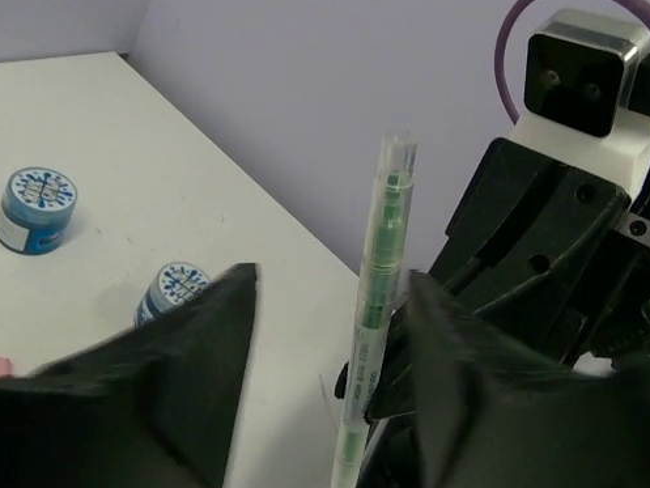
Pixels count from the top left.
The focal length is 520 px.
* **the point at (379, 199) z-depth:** 12 centimetres
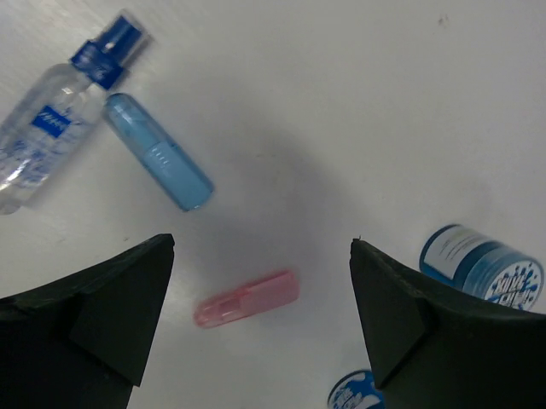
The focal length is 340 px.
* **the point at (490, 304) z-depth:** 8 centimetres
